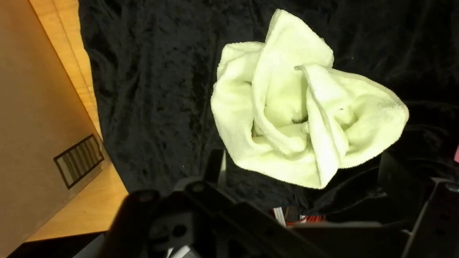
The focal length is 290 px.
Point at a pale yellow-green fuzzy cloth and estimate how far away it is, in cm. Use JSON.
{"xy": [310, 119], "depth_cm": 29.2}
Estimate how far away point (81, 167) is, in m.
0.334
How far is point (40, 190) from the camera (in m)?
0.274
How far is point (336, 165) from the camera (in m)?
0.305
